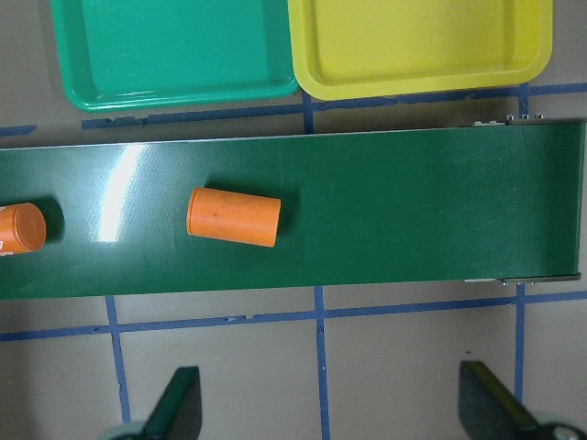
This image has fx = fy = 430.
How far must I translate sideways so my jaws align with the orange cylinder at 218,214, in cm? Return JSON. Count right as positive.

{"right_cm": -8.2}

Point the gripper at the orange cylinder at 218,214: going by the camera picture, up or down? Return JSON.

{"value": "up"}

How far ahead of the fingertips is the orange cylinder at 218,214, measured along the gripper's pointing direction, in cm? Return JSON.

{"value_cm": 23.2}

